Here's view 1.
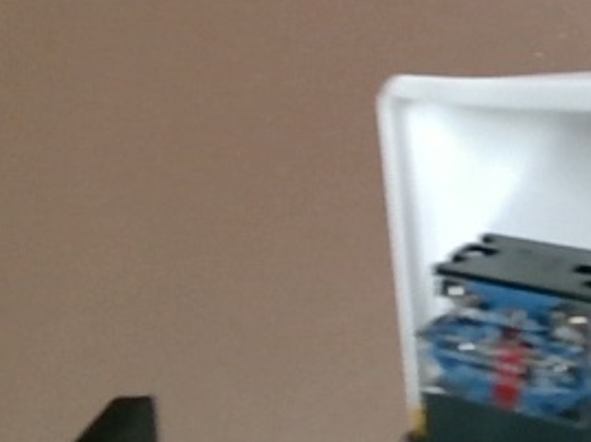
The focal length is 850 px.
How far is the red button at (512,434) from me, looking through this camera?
16.8cm
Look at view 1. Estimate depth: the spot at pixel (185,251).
42.2cm
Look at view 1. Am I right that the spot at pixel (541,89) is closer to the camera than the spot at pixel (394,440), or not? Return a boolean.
true
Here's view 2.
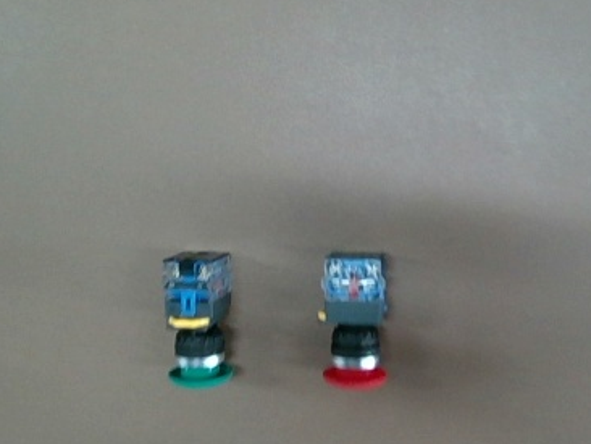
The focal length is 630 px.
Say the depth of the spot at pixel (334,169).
37.9cm
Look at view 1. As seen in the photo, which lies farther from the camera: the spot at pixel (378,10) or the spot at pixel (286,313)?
the spot at pixel (286,313)
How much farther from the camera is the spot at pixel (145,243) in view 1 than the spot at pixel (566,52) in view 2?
9.2cm
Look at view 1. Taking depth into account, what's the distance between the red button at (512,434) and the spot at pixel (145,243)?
29.1cm
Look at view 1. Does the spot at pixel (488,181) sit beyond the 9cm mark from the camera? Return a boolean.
true
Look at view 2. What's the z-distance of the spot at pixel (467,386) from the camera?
37.7cm
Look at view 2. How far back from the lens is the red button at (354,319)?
35.7cm
